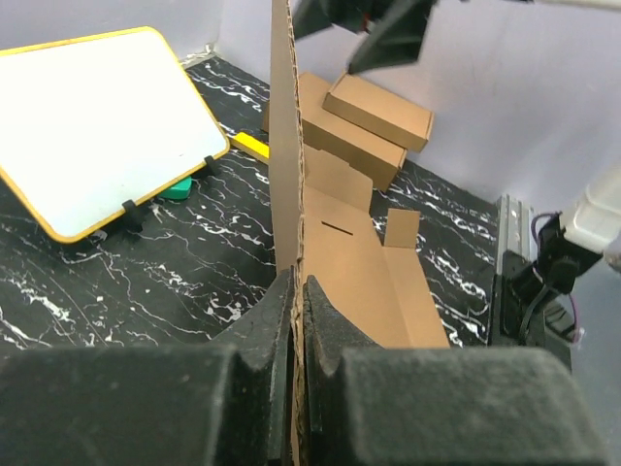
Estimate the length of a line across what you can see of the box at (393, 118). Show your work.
Actual size ≈ 20.1 cm
Edges: (331, 88), (429, 135)
Apparent size = √((429 - 331)² + (135 - 88)²) = 109 px
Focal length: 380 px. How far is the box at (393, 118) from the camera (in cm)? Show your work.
Depth = focal length · actual size / apparent size = 380 · 20.1 / 109 = 70.1 cm
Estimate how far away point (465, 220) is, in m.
0.723
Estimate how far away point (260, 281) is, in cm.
48.7
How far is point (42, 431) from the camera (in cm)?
2.9
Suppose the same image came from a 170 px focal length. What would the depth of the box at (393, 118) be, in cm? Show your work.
Depth = focal length · actual size / apparent size = 170 · 20.1 / 109 = 31.3 cm
